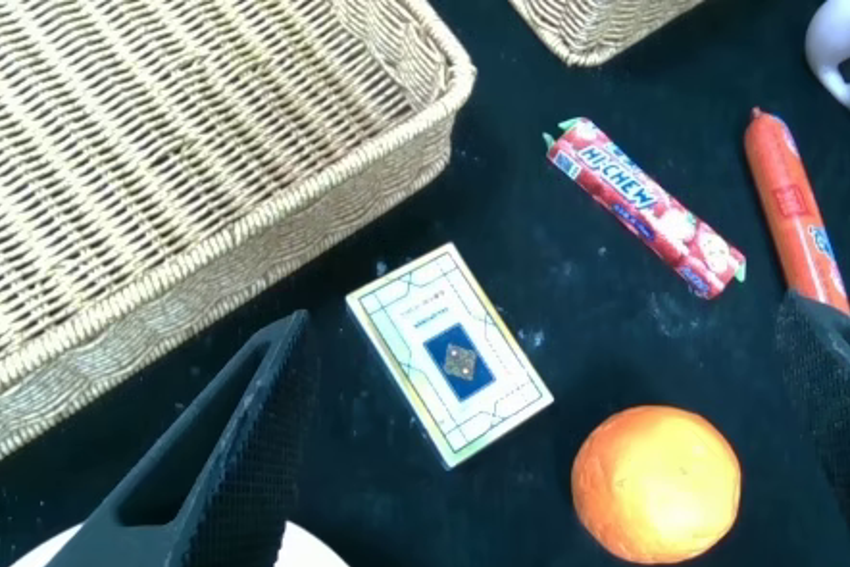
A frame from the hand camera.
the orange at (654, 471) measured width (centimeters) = 7
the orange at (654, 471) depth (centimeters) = 25
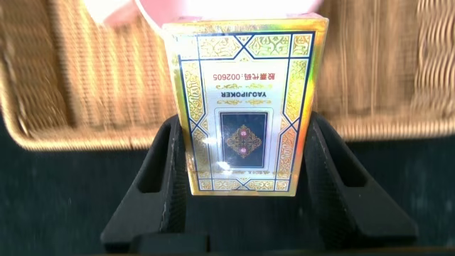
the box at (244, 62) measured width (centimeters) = 6
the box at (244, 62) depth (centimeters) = 9
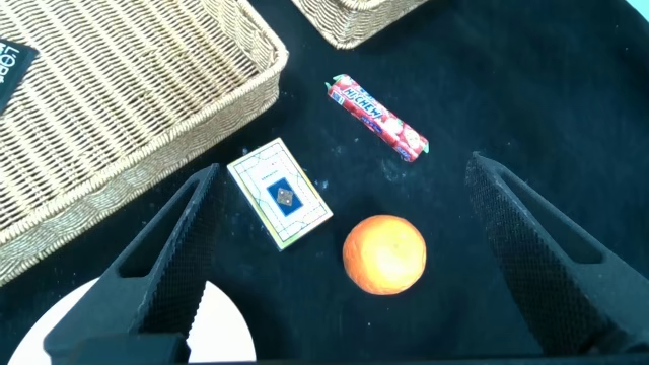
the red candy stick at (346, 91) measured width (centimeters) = 3
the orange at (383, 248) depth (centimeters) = 26
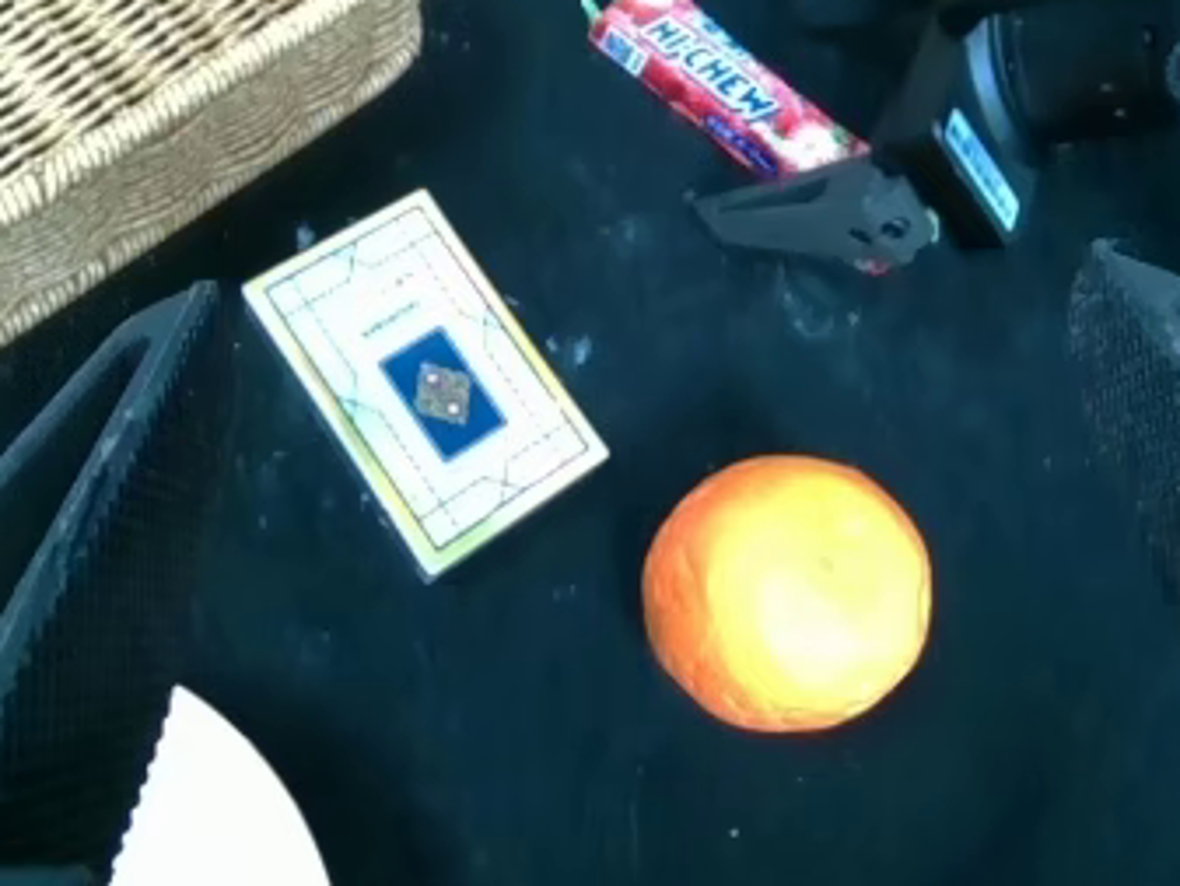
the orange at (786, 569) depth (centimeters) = 26
